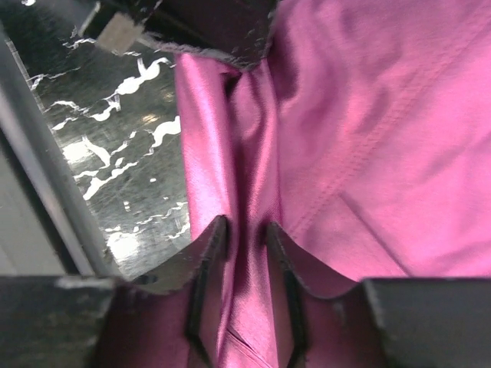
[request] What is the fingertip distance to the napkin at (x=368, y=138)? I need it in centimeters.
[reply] Around 7.7 cm.
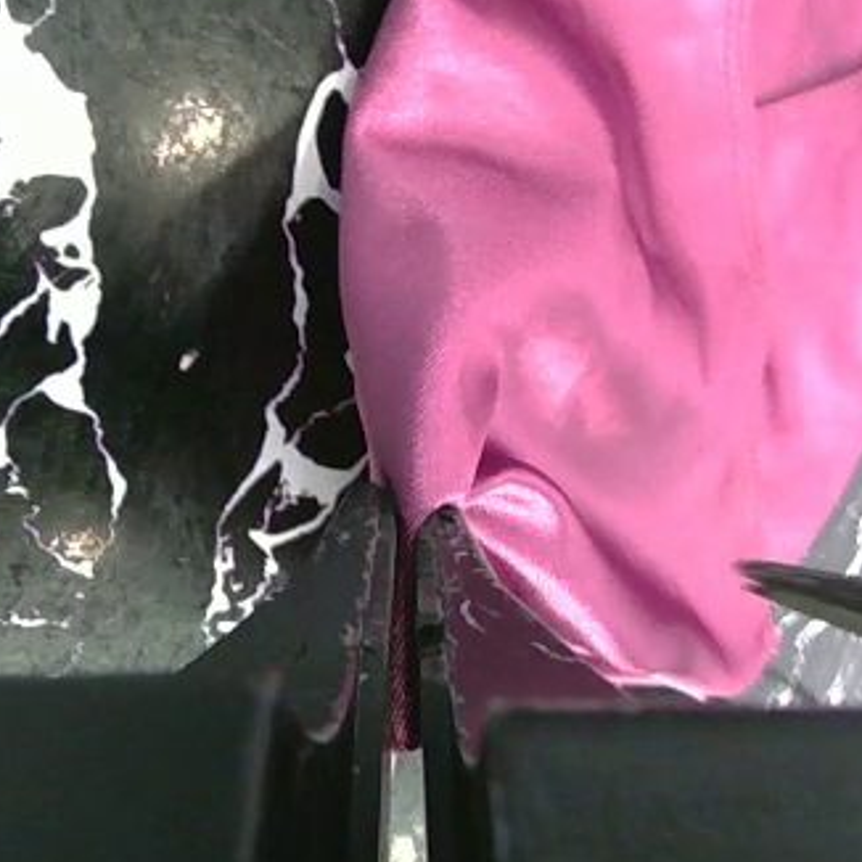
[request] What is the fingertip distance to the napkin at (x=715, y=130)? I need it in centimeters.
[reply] Around 11.0 cm.
